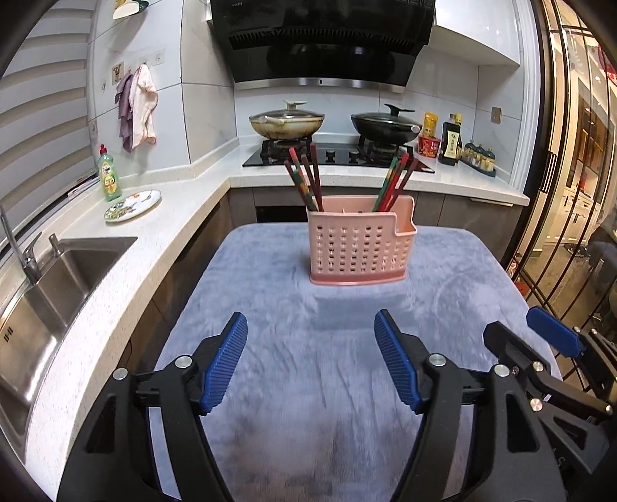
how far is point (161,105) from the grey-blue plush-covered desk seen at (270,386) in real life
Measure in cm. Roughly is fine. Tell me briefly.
Estimated: 87 centimetres.

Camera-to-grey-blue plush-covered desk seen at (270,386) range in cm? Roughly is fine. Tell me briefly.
About 27 centimetres from the camera.

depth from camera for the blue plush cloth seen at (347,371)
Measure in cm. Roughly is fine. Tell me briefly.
29 centimetres from the camera.

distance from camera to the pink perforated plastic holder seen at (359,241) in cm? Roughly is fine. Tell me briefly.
Somewhere near 37 centimetres.

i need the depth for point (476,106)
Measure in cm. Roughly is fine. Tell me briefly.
Around 100 centimetres.

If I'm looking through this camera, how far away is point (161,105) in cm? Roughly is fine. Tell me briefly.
Roughly 59 centimetres from the viewpoint.

